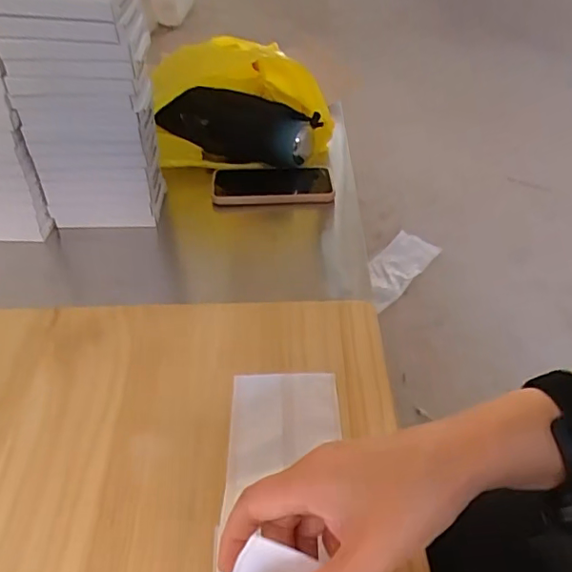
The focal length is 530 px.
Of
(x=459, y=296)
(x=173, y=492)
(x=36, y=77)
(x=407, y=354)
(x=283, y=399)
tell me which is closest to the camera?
(x=173, y=492)

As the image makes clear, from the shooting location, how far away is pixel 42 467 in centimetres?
38.2

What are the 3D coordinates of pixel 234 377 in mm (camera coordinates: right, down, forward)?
(-40, 72, 424)

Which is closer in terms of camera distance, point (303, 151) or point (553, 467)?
point (553, 467)

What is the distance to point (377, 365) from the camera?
1.433ft

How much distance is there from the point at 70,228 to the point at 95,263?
69 millimetres

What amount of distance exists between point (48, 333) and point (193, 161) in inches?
15.31

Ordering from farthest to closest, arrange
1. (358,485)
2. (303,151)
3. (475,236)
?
(475,236) > (303,151) > (358,485)

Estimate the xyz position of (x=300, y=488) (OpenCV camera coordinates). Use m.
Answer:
(0.007, 0.097, 0.257)

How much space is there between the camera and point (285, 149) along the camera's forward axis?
756 mm

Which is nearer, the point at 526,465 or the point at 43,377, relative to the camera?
the point at 526,465

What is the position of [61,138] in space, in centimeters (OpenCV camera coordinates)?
(-24.8, -16.3, 58.7)

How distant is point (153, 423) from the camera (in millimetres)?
403

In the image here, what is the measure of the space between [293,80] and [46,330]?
0.487 meters

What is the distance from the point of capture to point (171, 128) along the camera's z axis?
2.699ft

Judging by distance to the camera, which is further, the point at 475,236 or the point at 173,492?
the point at 475,236

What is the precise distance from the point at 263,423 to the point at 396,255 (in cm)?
106.3

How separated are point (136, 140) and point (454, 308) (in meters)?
0.962

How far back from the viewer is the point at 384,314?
1237 mm

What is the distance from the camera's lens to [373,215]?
156.5cm

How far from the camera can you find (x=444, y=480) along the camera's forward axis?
23.8cm

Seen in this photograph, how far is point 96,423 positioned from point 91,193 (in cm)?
34.0

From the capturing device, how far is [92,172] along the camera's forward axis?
0.625 m
